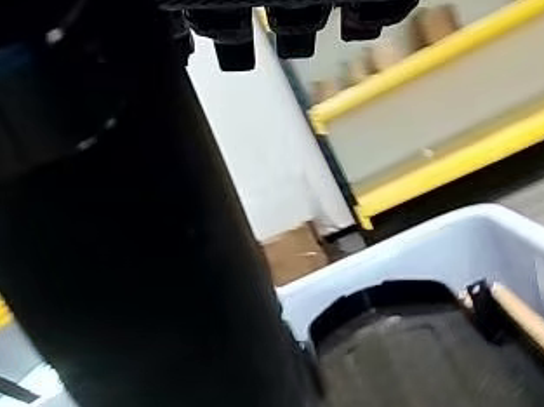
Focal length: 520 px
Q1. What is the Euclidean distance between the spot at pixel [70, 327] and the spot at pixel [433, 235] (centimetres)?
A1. about 45.8 cm

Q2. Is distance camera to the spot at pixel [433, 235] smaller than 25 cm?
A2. no

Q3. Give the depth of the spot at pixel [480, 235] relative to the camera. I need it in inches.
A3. about 18.5 in

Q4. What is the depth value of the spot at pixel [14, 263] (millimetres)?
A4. about 60 mm

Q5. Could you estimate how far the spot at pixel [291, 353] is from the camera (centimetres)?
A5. about 8.5 cm

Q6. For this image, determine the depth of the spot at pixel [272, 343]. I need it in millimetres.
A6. about 79 mm

